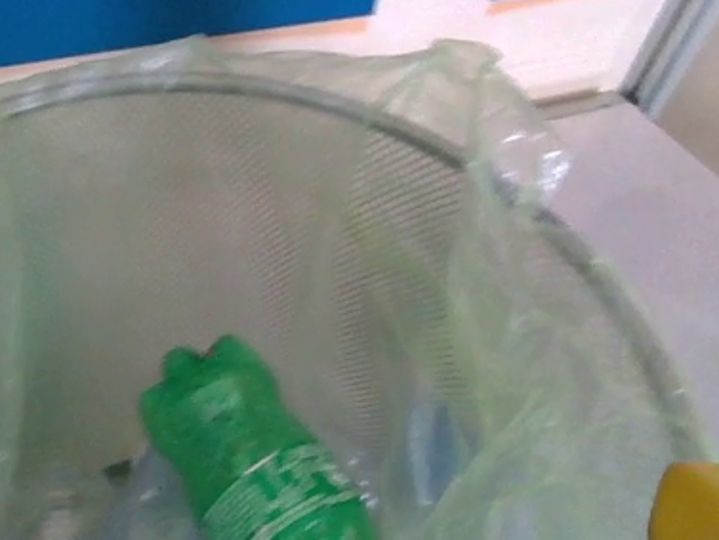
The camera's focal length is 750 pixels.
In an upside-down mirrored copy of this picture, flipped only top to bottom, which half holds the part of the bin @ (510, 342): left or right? Right
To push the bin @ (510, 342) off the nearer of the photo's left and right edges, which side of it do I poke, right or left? Left
